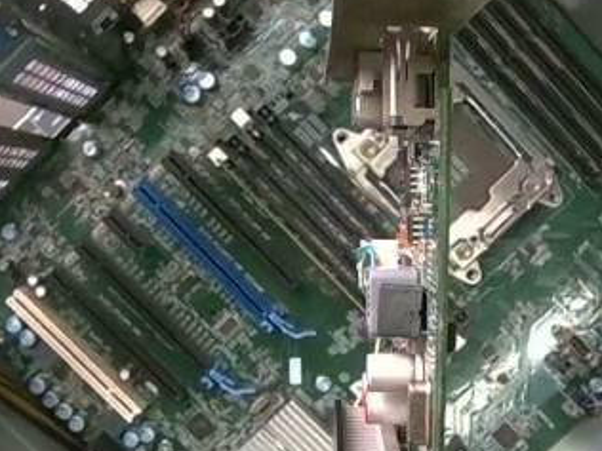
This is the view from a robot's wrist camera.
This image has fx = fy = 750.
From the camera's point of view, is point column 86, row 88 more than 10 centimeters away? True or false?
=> True
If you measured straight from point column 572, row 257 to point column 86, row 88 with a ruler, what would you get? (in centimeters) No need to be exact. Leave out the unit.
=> 25
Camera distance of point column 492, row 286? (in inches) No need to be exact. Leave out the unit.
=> 15
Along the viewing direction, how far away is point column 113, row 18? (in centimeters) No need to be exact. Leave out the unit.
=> 35
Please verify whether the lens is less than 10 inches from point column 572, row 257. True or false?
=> False
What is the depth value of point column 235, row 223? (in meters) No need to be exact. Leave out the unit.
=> 0.37
